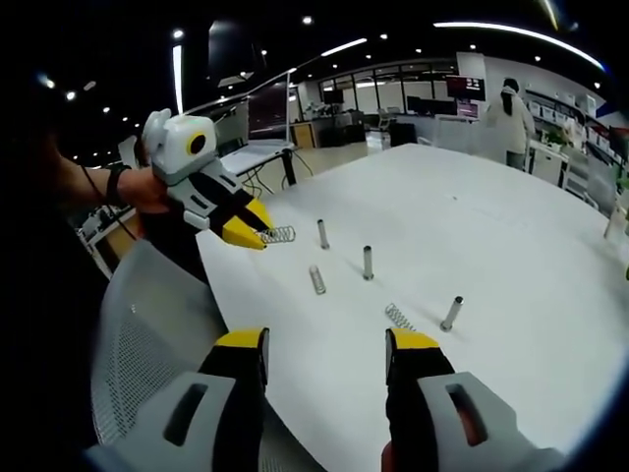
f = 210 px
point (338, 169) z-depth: 78.7 centimeters
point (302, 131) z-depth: 485.9 centimeters
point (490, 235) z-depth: 33.1 centimeters
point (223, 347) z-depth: 8.0 centimeters
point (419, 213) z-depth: 43.8 centimeters
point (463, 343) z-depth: 19.1 centimeters
